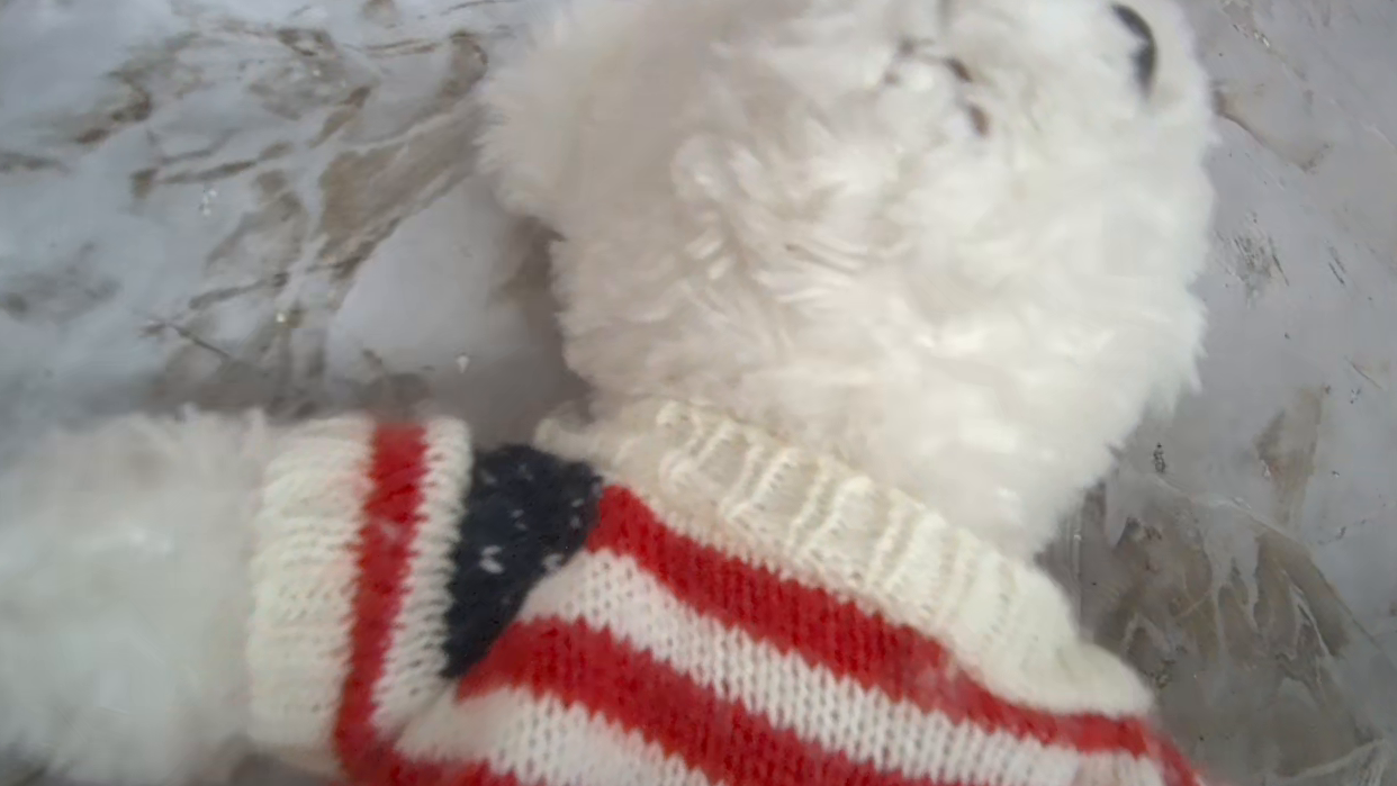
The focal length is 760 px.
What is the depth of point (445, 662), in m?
0.093
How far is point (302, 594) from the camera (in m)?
0.093
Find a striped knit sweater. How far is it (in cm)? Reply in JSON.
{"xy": [618, 644], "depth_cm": 9.1}
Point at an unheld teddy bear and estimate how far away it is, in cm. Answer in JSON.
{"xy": [700, 634], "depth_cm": 9.4}
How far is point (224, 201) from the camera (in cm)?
16.0
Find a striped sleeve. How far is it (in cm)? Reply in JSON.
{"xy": [362, 489], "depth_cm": 9.7}
